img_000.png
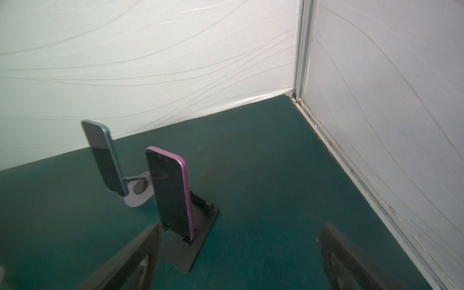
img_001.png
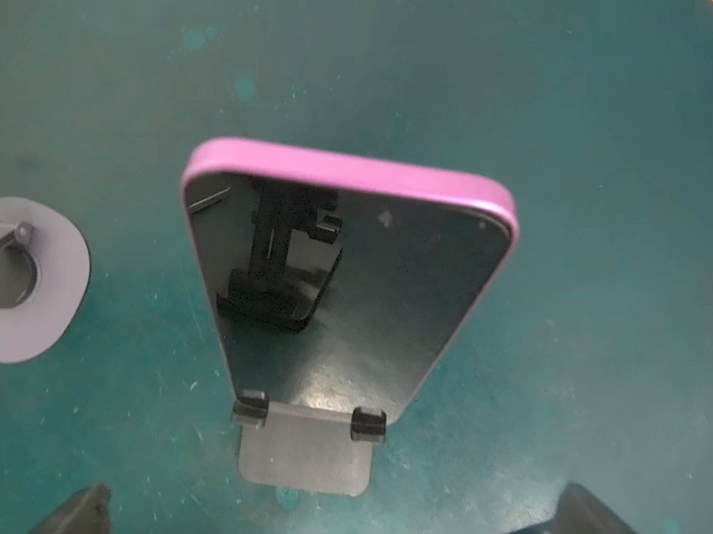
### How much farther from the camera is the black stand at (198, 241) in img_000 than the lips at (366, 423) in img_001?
9.6cm

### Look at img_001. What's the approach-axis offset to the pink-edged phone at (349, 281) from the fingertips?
3.6cm

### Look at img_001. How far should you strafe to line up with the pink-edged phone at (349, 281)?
right by 0.6cm

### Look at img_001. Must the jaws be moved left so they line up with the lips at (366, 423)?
no

